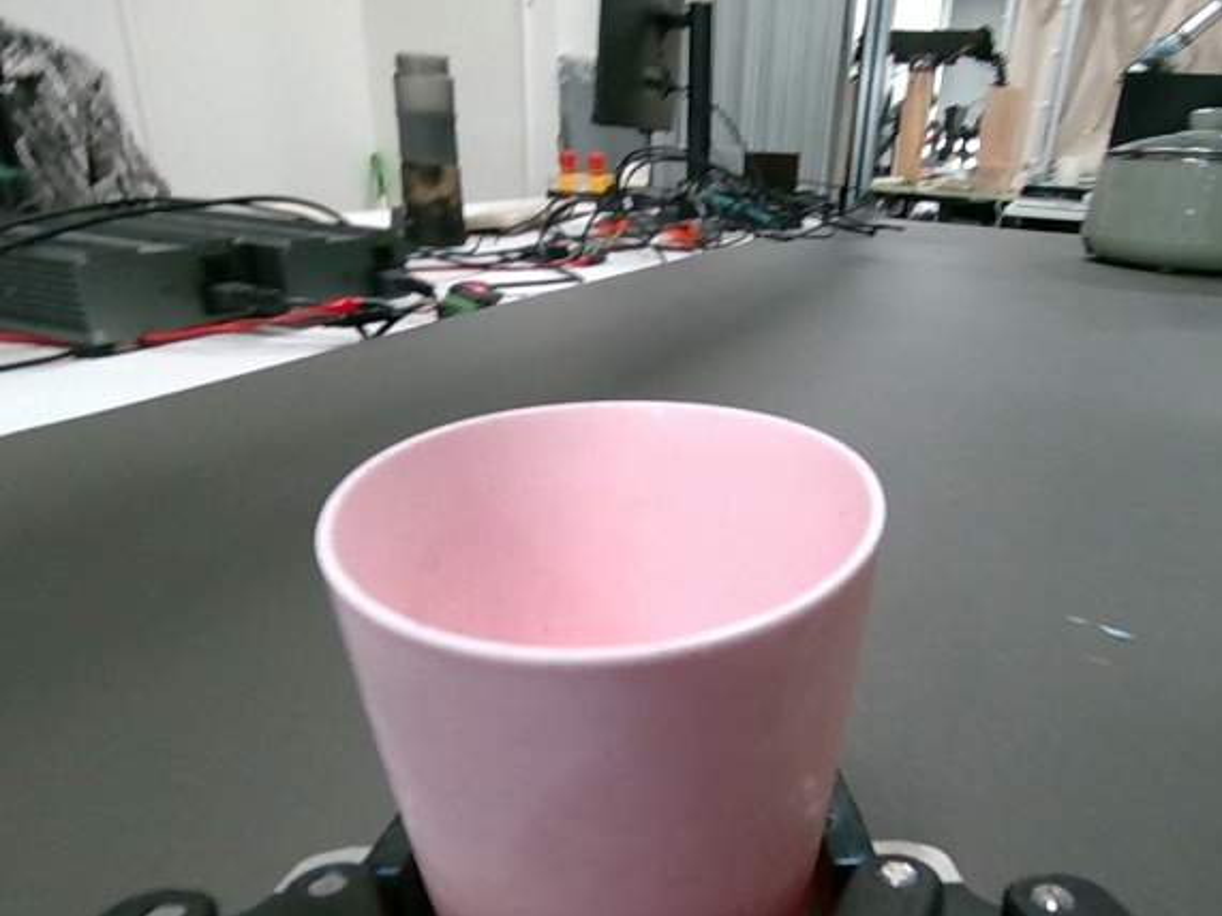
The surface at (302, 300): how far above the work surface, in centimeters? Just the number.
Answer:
1.5
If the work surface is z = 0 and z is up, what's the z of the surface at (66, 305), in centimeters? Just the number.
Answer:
2.4
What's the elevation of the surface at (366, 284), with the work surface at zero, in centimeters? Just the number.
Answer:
1.8
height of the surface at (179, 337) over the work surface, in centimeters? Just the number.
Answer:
0.0
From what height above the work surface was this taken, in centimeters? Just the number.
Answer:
12.5
